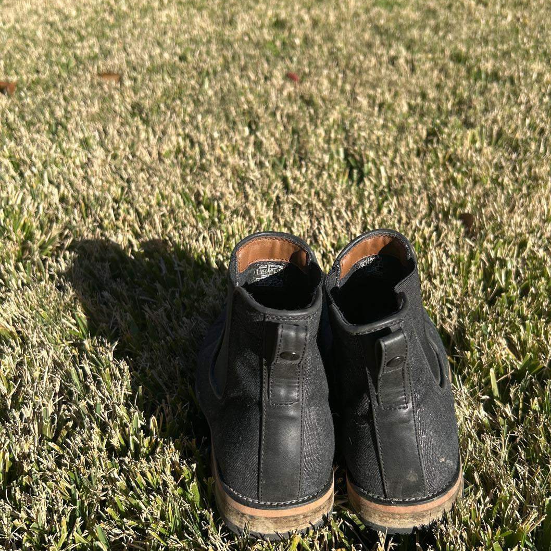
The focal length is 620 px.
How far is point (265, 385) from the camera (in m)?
0.396
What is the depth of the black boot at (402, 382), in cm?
40.1
